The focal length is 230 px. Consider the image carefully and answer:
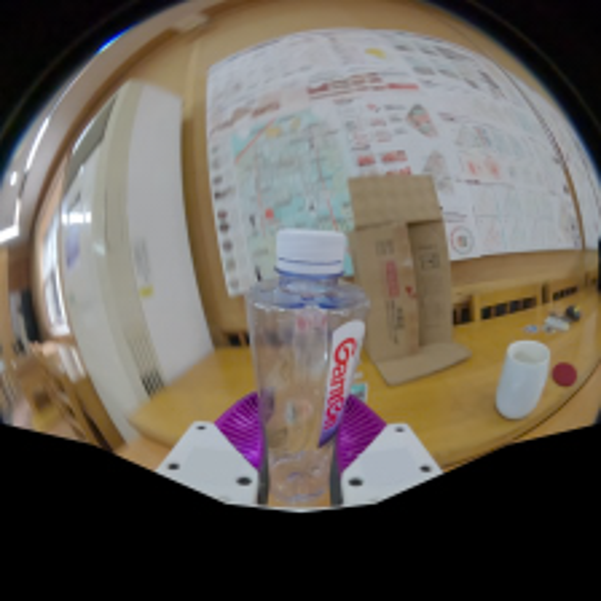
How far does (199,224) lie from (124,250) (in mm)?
346

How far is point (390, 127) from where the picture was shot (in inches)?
21.46

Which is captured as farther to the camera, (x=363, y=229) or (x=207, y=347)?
(x=207, y=347)

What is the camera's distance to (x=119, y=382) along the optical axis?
45.8 cm

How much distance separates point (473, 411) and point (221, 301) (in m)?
0.814

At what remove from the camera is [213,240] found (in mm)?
773

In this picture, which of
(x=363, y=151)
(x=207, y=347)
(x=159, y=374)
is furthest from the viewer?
(x=207, y=347)

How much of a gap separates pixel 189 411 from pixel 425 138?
3.219 feet

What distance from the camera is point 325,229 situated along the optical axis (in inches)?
26.51

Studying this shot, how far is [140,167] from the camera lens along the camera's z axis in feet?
1.652

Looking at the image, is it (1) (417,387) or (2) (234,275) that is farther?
(2) (234,275)

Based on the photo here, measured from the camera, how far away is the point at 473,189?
516mm

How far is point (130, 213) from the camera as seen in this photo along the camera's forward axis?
0.485m

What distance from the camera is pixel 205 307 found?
2.767 ft

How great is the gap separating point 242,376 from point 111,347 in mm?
374

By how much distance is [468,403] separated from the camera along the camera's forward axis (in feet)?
0.907

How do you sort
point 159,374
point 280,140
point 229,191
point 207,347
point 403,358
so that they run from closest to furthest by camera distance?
1. point 403,358
2. point 159,374
3. point 280,140
4. point 229,191
5. point 207,347

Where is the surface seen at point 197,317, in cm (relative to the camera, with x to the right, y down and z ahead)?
(-35.1, 6.2, 74.1)

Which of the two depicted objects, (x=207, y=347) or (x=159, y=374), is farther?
(x=207, y=347)

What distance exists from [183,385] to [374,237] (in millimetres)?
588

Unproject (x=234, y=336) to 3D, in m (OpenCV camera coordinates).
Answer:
(-0.252, 0.141, 0.865)

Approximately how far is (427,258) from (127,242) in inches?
29.71

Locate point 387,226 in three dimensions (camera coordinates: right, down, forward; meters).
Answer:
(0.175, -0.147, 0.434)
